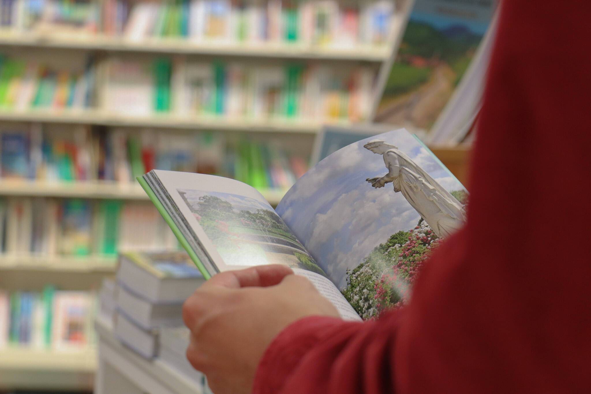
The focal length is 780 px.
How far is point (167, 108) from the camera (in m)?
2.397
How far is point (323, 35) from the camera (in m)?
2.366
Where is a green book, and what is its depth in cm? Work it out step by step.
Pixel: (48, 313)
Edges: (47, 347), (48, 285)
Apparent span = sqrt((48 - 47)^2 + (347 - 285)^2) = 62 px
Real span: about 19.0 cm
Depth = focal length * real span / apparent span = 780 * 19.0 / 62 = 239.0 cm
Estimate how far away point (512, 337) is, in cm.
48.9
